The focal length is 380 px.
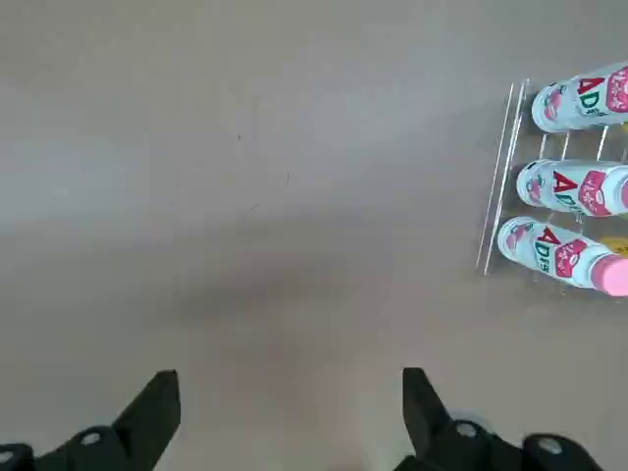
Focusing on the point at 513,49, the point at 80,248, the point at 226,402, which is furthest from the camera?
the point at 226,402

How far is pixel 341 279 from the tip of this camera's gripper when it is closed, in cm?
46.8

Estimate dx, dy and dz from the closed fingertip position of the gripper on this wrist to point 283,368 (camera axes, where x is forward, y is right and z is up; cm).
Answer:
(50.3, -4.7, -17.3)

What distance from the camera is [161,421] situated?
12.4 cm

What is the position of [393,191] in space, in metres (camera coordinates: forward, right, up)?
(0.589, 0.122, 0.070)

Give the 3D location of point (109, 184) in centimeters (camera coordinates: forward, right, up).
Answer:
(60.6, -33.0, 8.4)

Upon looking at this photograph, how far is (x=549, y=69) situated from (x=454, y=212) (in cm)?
24.2

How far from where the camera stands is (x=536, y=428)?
2.167 ft

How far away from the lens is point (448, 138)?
569 mm

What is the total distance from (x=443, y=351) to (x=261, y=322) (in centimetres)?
31.0

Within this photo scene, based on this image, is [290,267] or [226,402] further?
[226,402]

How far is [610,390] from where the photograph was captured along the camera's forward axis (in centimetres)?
64.0

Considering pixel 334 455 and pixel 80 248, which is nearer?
pixel 80 248

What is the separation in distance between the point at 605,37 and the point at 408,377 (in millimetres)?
635

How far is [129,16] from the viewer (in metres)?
0.554

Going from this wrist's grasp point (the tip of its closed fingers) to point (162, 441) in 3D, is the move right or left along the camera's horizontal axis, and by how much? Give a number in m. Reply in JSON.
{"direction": "left", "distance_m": 0.041}

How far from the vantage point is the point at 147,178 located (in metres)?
0.601

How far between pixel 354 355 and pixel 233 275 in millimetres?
247

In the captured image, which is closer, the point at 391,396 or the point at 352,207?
the point at 352,207

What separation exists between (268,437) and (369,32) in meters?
0.693

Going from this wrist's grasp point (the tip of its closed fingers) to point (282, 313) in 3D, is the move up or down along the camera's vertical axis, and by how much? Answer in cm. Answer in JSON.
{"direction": "down", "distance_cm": 7.3}

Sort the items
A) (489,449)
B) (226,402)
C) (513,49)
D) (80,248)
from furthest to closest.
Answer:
(226,402) > (80,248) > (513,49) > (489,449)

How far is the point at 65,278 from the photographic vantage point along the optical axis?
2.105 feet

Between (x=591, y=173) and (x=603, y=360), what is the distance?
15.64 inches

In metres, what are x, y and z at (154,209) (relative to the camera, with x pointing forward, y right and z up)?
(0.611, -0.259, 0.045)

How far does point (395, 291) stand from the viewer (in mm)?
622

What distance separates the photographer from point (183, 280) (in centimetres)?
63.3
